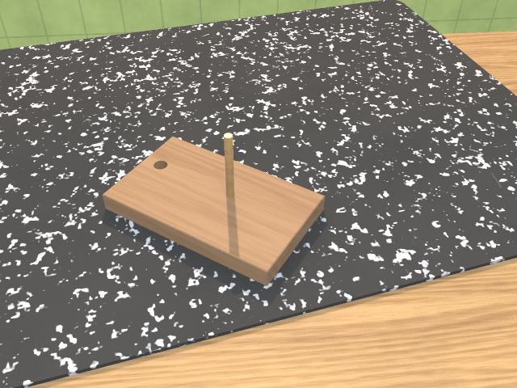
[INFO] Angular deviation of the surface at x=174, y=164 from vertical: 90 degrees
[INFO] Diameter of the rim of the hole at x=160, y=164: 8 mm
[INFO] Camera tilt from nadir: 48 degrees
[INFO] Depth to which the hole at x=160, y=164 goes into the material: 6 mm
